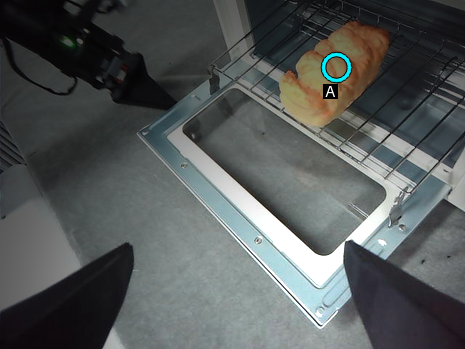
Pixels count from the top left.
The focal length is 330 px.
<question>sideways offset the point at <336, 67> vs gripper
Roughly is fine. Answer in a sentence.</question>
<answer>It comes to 8 cm to the right.</answer>
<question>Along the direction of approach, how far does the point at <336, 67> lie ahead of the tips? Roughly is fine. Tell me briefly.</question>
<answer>Still 18 cm.</answer>
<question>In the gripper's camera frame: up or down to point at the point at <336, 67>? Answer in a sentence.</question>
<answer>The answer is up.</answer>
